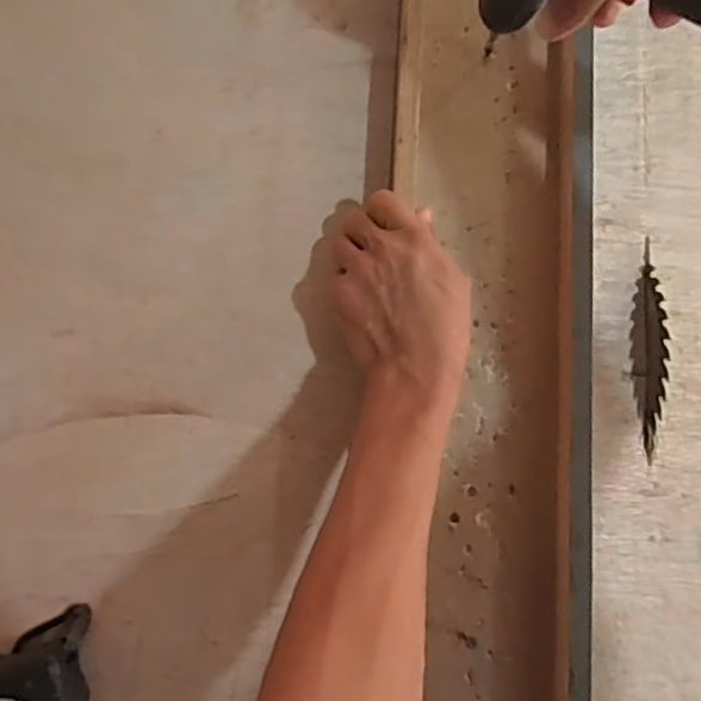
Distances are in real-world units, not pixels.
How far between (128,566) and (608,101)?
19.52 inches

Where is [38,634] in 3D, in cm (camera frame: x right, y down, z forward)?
(-21.7, 19.3, 48.6)

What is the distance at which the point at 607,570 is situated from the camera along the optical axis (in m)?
0.508

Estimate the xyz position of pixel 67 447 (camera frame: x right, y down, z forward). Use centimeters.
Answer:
(-20.2, 6.7, 48.4)

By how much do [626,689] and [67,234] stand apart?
50.1cm

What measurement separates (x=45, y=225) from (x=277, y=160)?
0.176 metres

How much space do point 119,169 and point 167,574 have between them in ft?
0.949

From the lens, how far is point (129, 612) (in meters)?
0.488

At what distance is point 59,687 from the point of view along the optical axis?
17.17 inches

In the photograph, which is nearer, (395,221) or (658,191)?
(395,221)

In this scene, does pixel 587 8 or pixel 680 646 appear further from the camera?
pixel 680 646

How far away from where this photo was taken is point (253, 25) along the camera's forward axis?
0.500 metres

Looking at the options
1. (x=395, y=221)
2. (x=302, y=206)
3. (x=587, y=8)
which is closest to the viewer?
(x=587, y=8)

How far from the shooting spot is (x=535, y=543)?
1.602 feet

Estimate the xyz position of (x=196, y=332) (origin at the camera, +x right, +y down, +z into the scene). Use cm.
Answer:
(-11.3, -1.5, 48.9)

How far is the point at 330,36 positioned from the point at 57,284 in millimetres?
280

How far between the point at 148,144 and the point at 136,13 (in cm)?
10.4

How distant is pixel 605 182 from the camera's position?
0.519 m

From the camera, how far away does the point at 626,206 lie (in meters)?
0.521

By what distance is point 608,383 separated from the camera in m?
0.512

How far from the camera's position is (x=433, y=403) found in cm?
40.2

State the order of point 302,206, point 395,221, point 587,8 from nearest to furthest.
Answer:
point 587,8 → point 395,221 → point 302,206

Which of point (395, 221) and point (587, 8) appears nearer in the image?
point (587, 8)
